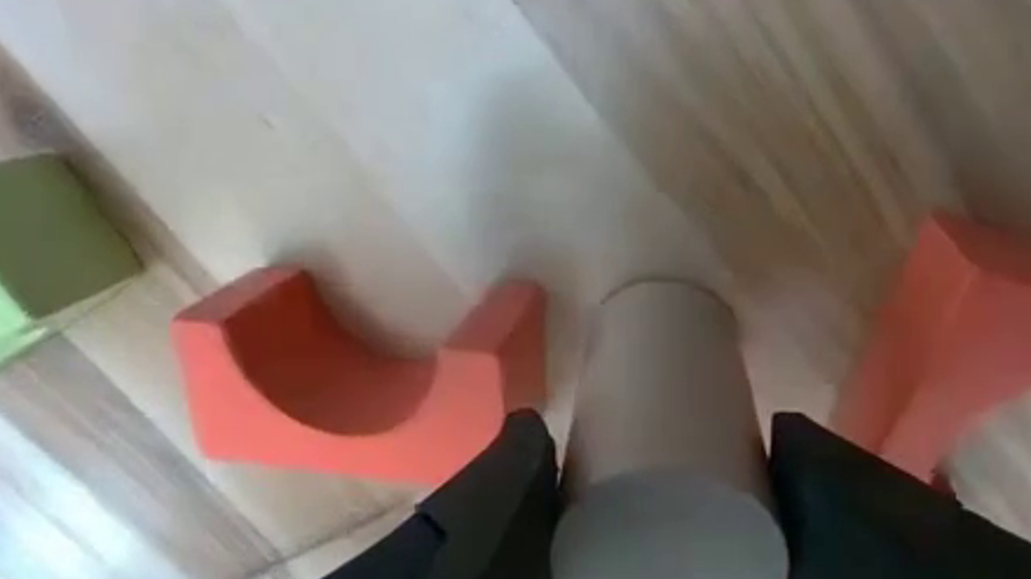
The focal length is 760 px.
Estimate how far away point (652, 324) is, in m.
0.126
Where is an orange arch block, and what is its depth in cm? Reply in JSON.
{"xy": [308, 404], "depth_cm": 14.0}
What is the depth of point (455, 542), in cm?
6.7
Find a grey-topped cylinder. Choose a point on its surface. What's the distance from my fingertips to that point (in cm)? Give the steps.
Where the fingertips would meet: pixel (659, 454), depth ≈ 11.0 cm
Grey-topped cylinder: pixel (666, 552), depth ≈ 9.3 cm
Ahead = object depth − fingertip depth = 9.3 − 11.0 = -1.7 cm
Right of the fingertips ≈ -0.1 cm
Down from the fingertips ≈ 0.9 cm
Distance = √(ahead² + right² + down²) = √((-1.7)² + (-0.1)² + 0.9²) = 1.9 cm
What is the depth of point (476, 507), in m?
0.075
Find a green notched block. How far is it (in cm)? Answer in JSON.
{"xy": [15, 254], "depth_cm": 13.9}
